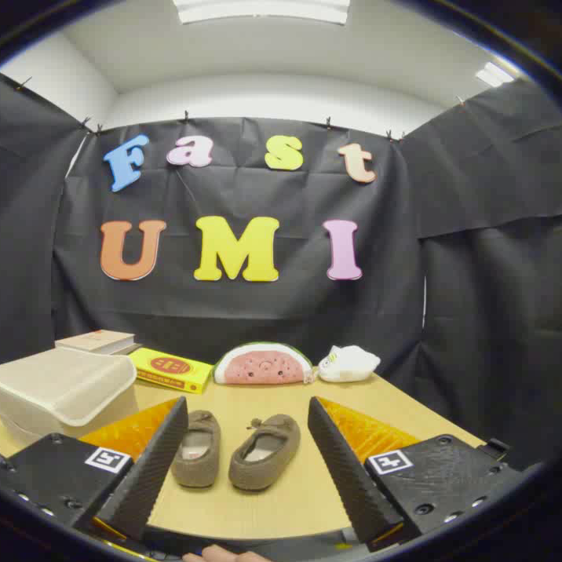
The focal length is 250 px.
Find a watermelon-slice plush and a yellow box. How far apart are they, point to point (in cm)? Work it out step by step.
Watermelon-slice plush: pixel (264, 362), depth ≈ 73.1 cm
Yellow box: pixel (180, 374), depth ≈ 67.2 cm
Gap in the image plane ≈ 24.7 cm
Depth gap = 73.1 - 67.2 = 5.9 cm
Total distance = sqrt(gap in the image plane^2 + depth gap^2) = sqrt(24.7^2 + 5.9^2) = 25.4 cm
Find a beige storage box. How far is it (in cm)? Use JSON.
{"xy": [75, 395], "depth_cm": 25.5}
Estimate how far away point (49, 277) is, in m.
0.954
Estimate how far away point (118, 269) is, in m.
1.056
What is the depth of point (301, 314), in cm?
108.3
